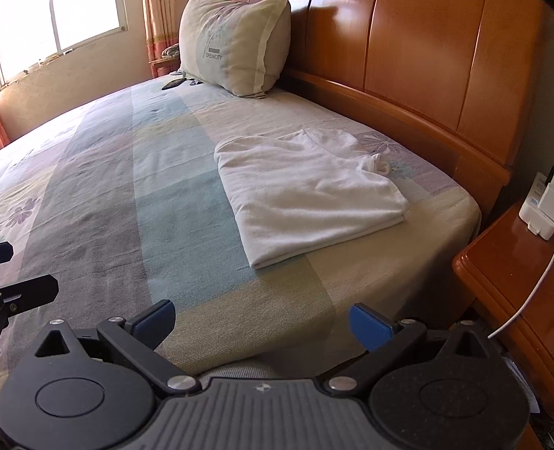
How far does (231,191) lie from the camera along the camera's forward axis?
14.07 inches

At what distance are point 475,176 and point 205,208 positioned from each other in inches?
17.38

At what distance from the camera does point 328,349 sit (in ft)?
0.92

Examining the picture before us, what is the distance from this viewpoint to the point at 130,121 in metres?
0.70

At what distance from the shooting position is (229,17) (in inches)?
26.21

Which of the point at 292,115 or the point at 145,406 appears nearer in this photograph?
the point at 145,406

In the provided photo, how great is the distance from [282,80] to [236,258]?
740 mm

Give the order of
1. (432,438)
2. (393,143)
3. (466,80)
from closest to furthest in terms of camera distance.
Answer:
(432,438) < (466,80) < (393,143)

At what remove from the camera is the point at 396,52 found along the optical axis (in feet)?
1.43

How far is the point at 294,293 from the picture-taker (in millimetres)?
269

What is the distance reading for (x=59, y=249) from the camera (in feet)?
1.07

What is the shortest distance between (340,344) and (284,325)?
0.09m

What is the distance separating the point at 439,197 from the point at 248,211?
0.956 ft

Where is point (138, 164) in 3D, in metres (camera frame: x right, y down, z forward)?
(-0.279, -0.127, 0.497)

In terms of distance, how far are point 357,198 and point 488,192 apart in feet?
0.86

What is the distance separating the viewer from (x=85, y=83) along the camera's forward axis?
1.77 meters

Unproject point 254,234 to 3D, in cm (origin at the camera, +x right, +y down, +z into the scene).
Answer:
(-2.5, 1.0, 30.1)

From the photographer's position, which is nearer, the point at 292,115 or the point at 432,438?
the point at 432,438

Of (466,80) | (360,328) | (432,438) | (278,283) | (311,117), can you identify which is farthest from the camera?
(311,117)

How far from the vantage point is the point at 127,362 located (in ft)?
0.19

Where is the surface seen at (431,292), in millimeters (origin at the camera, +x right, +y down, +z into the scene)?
(221, 93, 338)

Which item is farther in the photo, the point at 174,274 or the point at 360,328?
the point at 174,274

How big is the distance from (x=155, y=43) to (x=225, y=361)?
2516 millimetres
